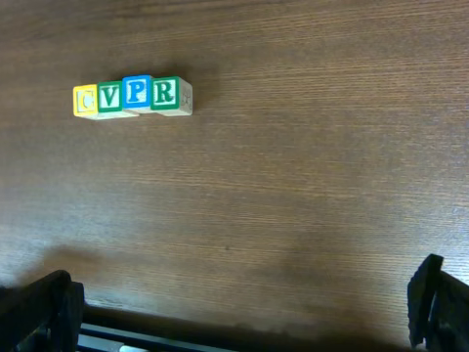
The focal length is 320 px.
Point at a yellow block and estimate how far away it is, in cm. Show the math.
Location: (85, 92)
Edge pixels: (85, 85), (85, 116)
Apparent size = 116 - 85 = 31 px
Physical size ~ 3.2 cm
Depth = focal length * physical size / apparent size = 320 * 3.2 / 31 = 33.0 cm
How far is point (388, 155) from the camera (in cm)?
26.8
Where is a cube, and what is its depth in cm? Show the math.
Location: (171, 89)
Edge pixels: (152, 96), (191, 96)
Apparent size = 191 - 152 = 39 px
Physical size ~ 3.7 cm
Depth = focal length * physical size / apparent size = 320 * 3.7 / 39 = 30.4 cm
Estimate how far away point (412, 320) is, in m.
0.089
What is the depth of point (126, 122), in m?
0.343
